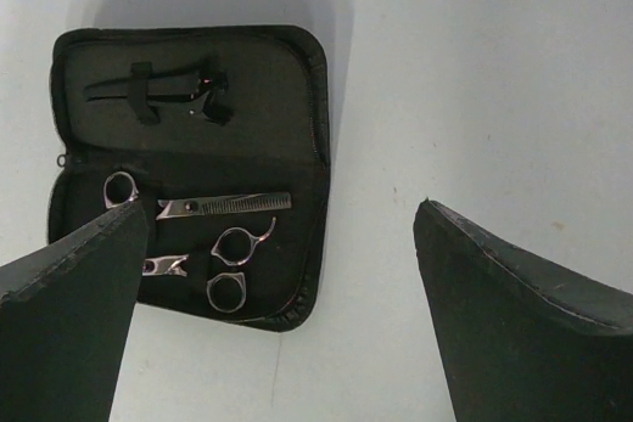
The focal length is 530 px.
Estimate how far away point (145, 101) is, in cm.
35.2
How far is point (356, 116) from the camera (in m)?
0.33
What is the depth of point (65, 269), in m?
0.09
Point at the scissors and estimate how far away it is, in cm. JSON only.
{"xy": [161, 265], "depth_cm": 35.7}
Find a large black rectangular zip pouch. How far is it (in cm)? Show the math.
Position in the image: (189, 158)
Edge pixels: (187, 312), (191, 28)
Apparent size = sqrt((191 - 187)^2 + (312 - 28)^2) = 284 px
Physical size ≈ 18.6 cm
Distance from the camera = focal length * physical size / apparent size = 530 * 18.6 / 284 = 34.7 cm
